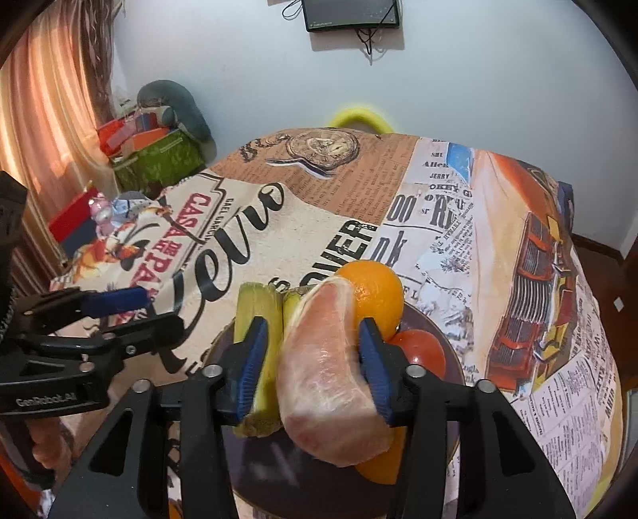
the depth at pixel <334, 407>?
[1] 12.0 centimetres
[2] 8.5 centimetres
2
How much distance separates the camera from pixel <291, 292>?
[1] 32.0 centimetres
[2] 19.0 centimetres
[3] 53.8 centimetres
2
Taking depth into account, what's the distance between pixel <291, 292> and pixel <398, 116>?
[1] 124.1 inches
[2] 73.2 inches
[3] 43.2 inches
3
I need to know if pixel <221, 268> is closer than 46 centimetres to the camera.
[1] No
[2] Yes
2
